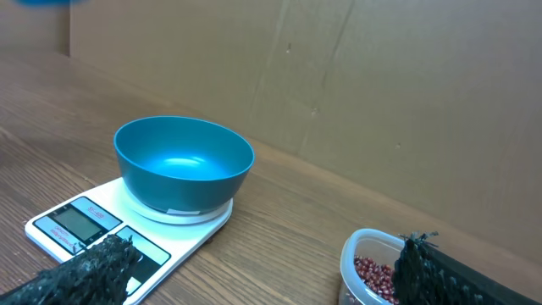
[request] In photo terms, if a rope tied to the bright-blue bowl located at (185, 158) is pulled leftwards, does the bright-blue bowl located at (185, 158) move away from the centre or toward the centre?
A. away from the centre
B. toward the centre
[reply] A. away from the centre
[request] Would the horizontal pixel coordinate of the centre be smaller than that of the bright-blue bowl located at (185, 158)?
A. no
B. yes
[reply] A. no
